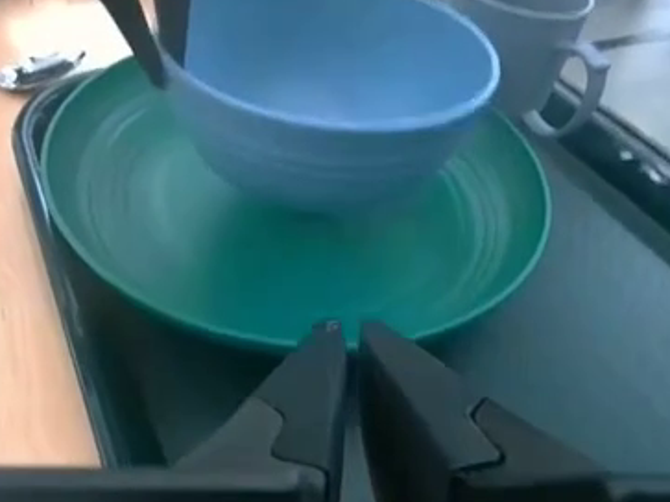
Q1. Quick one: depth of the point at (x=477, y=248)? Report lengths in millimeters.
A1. Its depth is about 309 mm.

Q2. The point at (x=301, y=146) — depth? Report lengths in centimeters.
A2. Somewhere near 21.9 cm.

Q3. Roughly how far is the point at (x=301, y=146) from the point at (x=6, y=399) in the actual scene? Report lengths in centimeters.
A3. Around 15.1 cm.

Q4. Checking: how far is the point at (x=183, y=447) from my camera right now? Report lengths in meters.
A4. I'd estimate 0.221 m.

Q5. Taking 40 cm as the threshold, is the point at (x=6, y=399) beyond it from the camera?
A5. nope

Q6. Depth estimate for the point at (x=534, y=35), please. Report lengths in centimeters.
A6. Looks like 35.3 cm.

